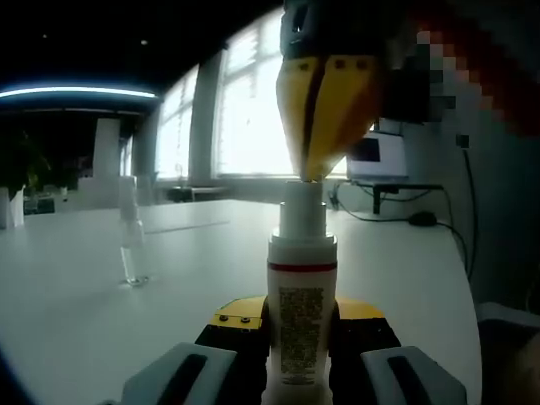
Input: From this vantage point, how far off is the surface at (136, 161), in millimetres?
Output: Around 4629 millimetres.
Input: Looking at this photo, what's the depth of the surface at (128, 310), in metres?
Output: Around 0.152 metres.
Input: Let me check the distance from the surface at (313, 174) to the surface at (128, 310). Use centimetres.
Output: Around 20.6 centimetres.
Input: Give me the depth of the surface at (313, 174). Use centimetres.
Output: Around 9.1 centimetres.
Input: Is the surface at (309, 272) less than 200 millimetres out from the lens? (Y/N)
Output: Y.
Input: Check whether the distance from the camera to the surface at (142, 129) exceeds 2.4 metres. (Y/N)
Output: Y.
